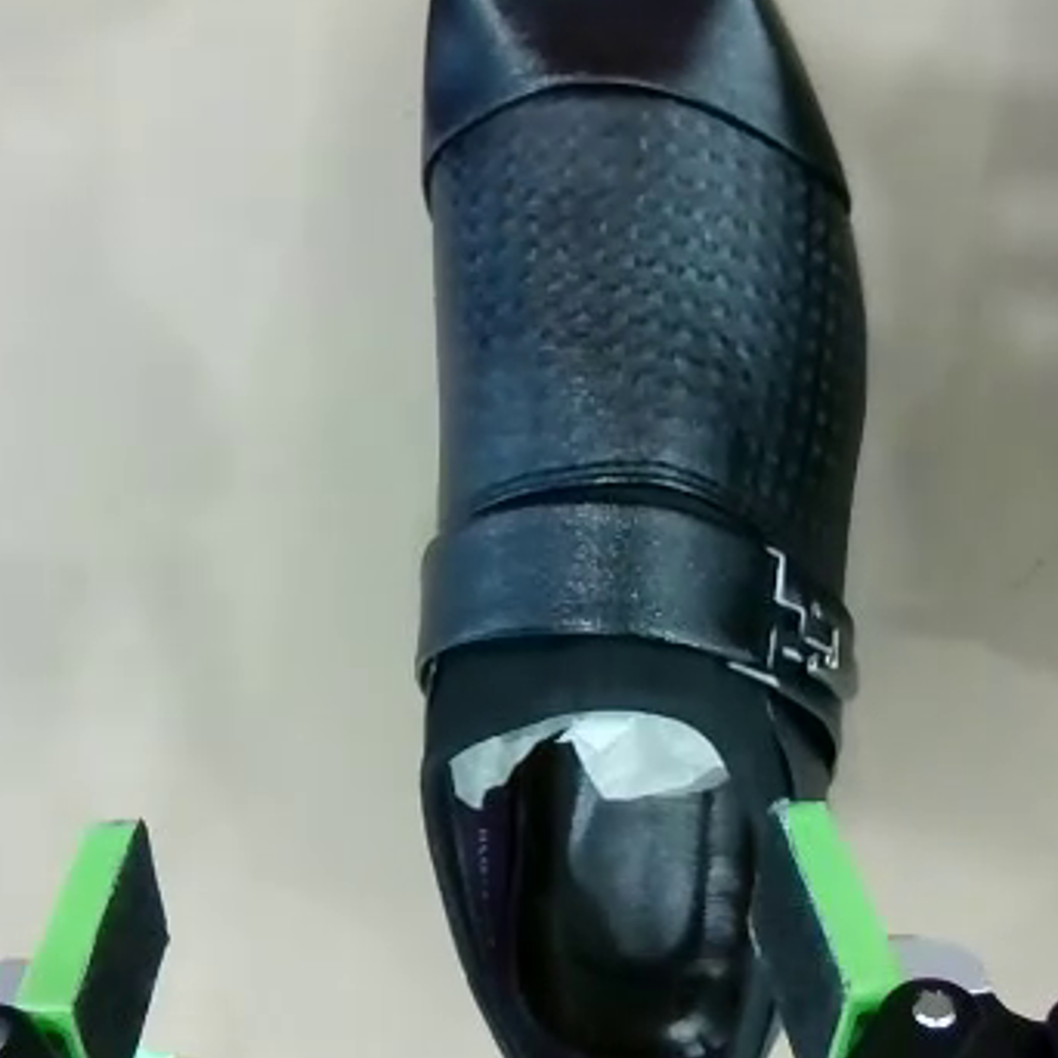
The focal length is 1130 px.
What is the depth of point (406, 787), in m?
0.301
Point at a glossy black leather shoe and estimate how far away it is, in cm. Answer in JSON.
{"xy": [638, 635], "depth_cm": 18.0}
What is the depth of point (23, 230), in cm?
29.2
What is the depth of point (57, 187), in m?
0.285
